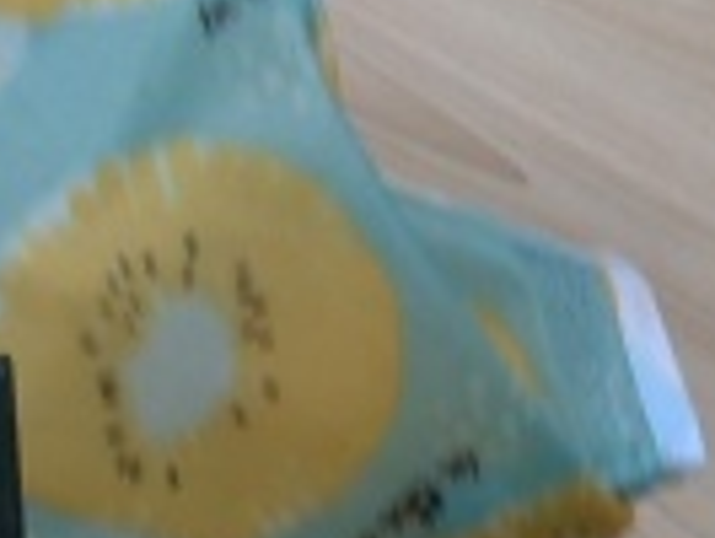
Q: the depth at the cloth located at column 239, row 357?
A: 15.6 centimeters.
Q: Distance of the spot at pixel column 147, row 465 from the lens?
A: 15.7 centimeters.
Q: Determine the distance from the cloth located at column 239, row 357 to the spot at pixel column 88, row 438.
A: 2.3 centimeters.
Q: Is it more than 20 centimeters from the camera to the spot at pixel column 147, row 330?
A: No.
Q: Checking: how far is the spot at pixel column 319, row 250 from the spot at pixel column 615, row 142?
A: 17.2 centimeters.
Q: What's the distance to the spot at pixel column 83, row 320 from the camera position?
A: 15.1 centimeters.
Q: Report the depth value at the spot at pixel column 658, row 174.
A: 30.5 centimeters.
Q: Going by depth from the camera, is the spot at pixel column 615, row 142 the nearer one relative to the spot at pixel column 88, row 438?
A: No.
